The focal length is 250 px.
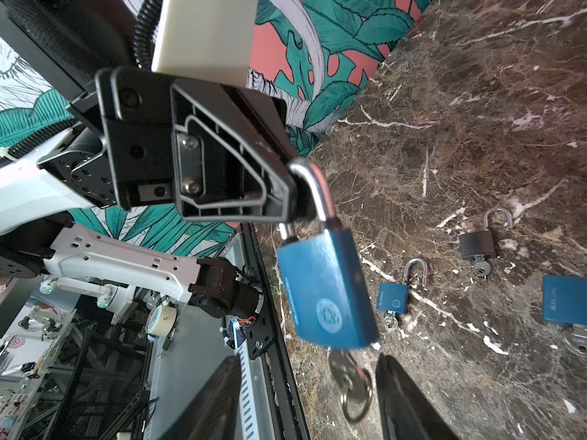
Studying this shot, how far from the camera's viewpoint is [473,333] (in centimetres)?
24.4

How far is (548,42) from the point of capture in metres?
0.327

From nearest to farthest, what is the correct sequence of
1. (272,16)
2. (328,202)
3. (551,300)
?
1. (328,202)
2. (551,300)
3. (272,16)

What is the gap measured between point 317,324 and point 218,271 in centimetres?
39.5

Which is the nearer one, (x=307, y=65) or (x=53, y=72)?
(x=53, y=72)

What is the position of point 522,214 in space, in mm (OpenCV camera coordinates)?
(253, -6, 259)

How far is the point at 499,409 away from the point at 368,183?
1.107ft

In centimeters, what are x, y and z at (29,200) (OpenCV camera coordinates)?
(-25.8, -1.8, 25.6)

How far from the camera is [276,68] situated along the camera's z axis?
604 mm

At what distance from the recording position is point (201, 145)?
12.4 cm

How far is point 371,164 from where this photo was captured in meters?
0.474

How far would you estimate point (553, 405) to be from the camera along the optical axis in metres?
0.185

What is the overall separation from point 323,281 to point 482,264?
27.2 centimetres

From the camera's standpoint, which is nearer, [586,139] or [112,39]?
[112,39]

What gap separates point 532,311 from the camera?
219 millimetres

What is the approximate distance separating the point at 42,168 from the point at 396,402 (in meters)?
0.300

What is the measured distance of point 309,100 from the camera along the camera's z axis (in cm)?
66.2
